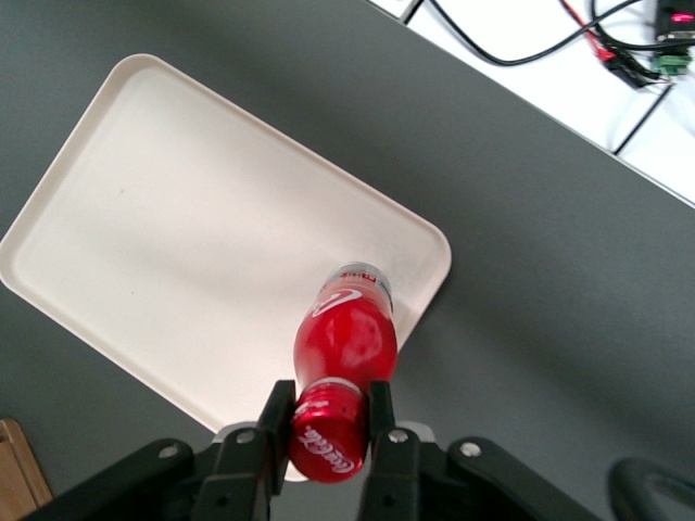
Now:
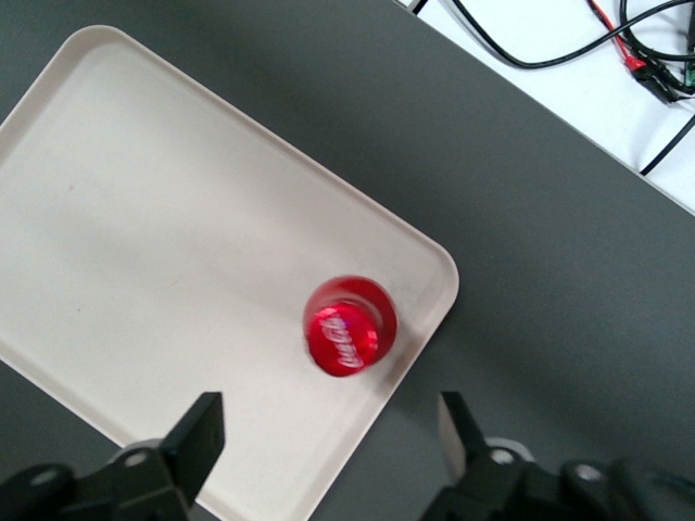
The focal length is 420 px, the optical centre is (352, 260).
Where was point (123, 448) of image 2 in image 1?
[174, 405]
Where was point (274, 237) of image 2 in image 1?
[291, 224]
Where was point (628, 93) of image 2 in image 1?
[600, 82]
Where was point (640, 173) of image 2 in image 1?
[613, 153]
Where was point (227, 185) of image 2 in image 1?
[250, 182]
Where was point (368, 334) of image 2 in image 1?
moved
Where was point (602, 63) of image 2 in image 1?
[575, 56]
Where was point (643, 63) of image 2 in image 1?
[612, 54]
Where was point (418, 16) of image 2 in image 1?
[408, 26]
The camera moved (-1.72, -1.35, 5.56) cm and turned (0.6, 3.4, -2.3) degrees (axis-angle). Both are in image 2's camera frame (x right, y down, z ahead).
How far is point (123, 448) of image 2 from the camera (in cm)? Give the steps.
In image 1: (174, 405)
Lens distortion: small
With the camera's turn undone = (174, 405) rotated by (-0.6, -3.4, 2.3) degrees = (137, 406)
Disparity in y = 406 − 448 = -42 px
Pixels from centre = 406 − 260 = 146 px
Depth = (focal length × move down − pixels from centre × move ahead) ÷ disparity = (420 × (-1.35) − 146 × 5.56) ÷ (-42) = (-567 − 811.76) ÷ (-42) = -1378.76 ÷ (-42) = 32.8 cm
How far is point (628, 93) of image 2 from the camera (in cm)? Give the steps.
In image 1: (600, 82)
Lens distortion: small
With the camera's turn undone = (600, 82) rotated by (-0.6, -3.4, 2.3) degrees = (573, 102)
Disparity in x = 573 − 628 = -55 px
Pixels from centre = 573 − 352 = 221 px
Depth = (focal length × move right − pixels from centre × move ahead) ÷ disparity = (420 × (-1.72) − 221 × 5.56) ÷ (-55) = (-722.4 − 1228.76) ÷ (-55) = -1951.16 ÷ (-55) = 35.5 cm
